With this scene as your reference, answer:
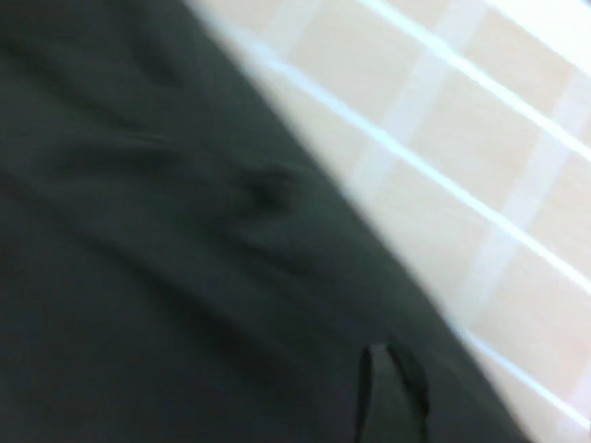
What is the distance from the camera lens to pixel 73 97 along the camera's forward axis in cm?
19.8

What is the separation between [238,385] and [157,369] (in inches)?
0.98

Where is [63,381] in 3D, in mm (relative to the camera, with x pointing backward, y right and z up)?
(-184, -69, -48)

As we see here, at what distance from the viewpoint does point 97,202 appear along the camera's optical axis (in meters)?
0.193

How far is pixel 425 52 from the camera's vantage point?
0.214 metres

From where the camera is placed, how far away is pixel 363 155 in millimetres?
207

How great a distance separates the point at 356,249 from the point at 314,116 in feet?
0.151

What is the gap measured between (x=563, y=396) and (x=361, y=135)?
4.17 inches

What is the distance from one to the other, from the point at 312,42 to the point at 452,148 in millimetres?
59

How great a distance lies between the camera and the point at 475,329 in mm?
204

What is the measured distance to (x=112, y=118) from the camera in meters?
0.198

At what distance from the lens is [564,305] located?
20.8cm

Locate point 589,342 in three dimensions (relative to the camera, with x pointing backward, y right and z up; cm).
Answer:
(-20.8, 9.5, -3.9)

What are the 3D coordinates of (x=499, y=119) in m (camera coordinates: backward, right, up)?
(-0.214, 0.069, 0.034)

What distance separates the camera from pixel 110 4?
0.204 m

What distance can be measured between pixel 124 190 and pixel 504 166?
125mm

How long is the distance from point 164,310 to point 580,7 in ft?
0.577

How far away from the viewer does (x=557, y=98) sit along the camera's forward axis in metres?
0.219
